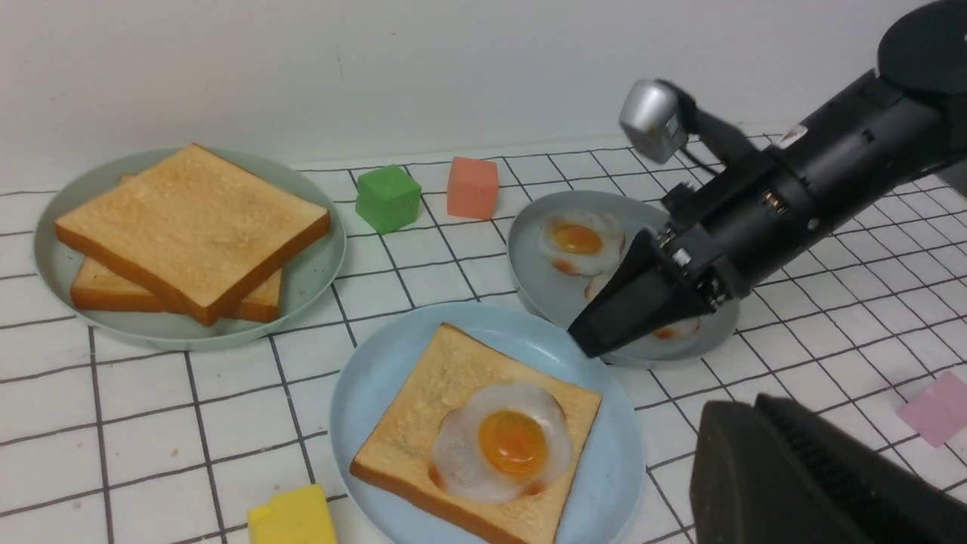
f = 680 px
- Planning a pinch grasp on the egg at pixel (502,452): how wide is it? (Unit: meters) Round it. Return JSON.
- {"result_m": 0.08}
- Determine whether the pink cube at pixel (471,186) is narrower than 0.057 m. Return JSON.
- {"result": true}
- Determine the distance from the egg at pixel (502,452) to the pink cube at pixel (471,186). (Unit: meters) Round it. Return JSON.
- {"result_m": 0.25}
